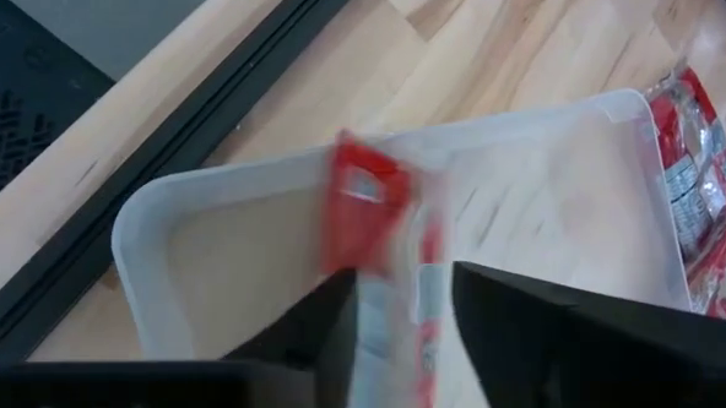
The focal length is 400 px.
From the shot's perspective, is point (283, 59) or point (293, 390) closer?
point (293, 390)

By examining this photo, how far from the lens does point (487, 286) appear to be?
0.086 meters

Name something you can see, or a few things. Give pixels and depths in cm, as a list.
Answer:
- tray floor [548,197]: 27.1 cm

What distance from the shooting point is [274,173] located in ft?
0.609

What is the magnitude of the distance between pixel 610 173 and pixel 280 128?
253 mm

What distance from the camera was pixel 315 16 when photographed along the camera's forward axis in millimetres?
204

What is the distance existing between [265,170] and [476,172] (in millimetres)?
130

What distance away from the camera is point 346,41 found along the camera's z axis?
0.730ft

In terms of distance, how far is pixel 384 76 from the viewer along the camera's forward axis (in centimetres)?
23.3

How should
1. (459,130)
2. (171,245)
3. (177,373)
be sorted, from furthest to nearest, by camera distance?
(459,130), (171,245), (177,373)

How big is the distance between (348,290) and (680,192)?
358mm

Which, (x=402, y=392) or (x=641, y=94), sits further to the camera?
(x=641, y=94)

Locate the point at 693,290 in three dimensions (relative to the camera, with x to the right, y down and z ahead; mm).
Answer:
(275, 72, 321)

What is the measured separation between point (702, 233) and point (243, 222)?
0.377 meters

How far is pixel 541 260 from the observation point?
0.844ft

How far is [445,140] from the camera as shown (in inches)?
9.38

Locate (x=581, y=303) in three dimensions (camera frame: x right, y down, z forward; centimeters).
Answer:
(3.4, 1.6, 6.1)

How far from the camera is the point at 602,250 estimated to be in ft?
0.943
